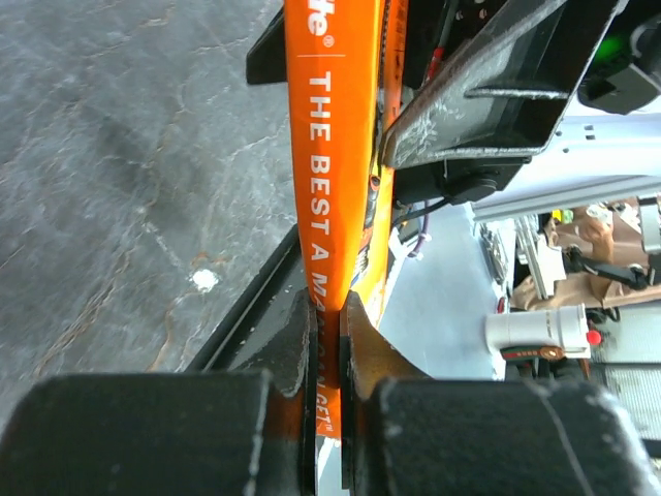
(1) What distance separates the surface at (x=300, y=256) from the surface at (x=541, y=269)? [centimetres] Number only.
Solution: 123.1
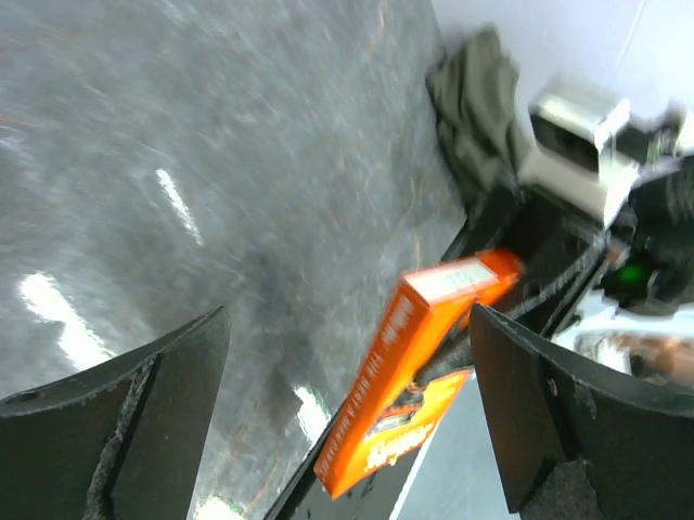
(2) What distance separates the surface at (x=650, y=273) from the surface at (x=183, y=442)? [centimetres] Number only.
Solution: 34.1
